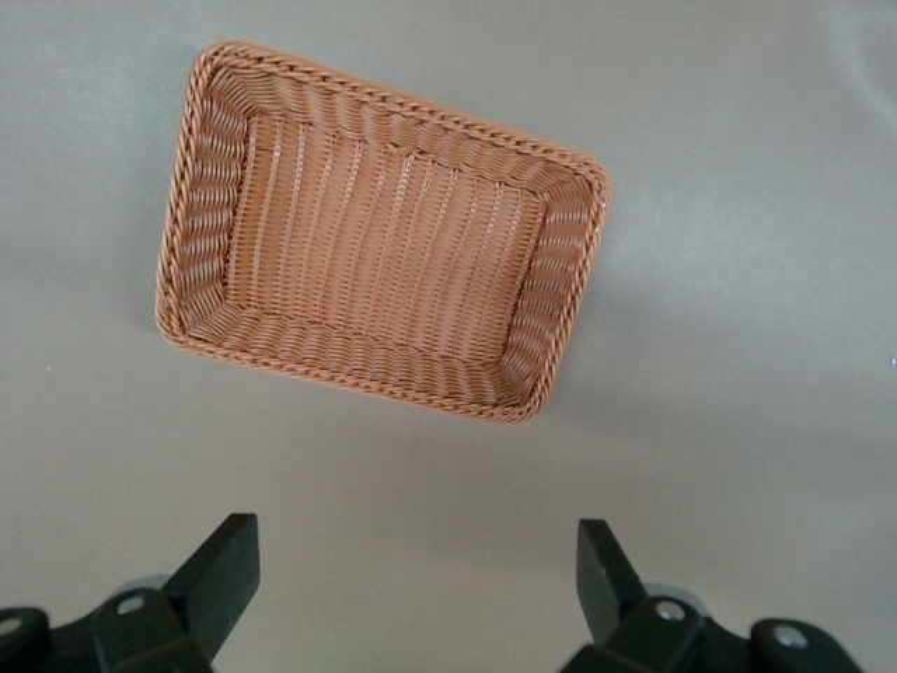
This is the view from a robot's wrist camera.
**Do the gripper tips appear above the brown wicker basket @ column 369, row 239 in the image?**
no

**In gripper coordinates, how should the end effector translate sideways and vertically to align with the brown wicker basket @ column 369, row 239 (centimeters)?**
6.7 centimeters to the left and 12.7 centimeters up

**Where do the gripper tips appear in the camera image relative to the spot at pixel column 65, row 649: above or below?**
above

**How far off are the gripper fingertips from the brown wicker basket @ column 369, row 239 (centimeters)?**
37.5 centimeters

